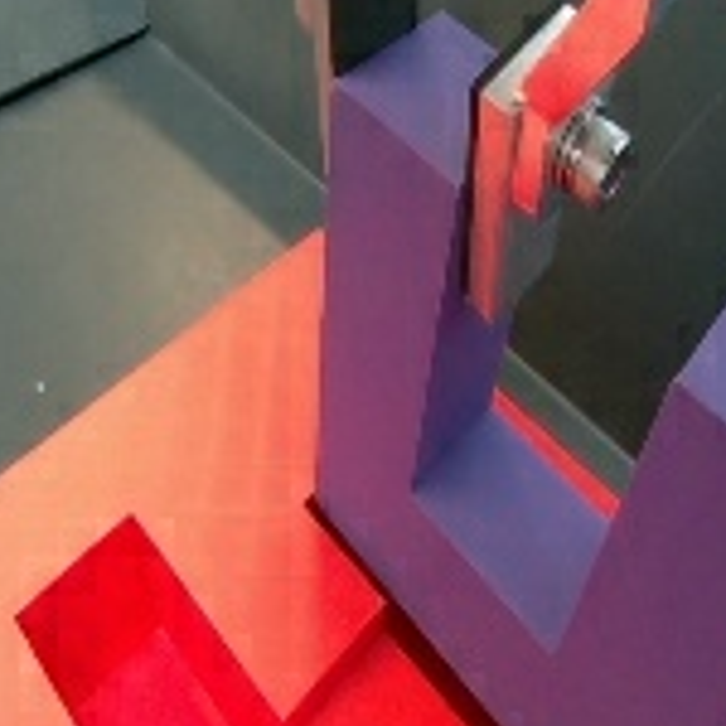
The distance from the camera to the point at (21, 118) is 39 cm.
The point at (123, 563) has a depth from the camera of 21 cm.
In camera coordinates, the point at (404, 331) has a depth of 15 cm.
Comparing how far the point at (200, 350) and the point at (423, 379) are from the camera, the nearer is the point at (423, 379).
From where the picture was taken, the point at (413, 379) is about 15 cm away.
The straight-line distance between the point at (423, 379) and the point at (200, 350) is 11 cm.
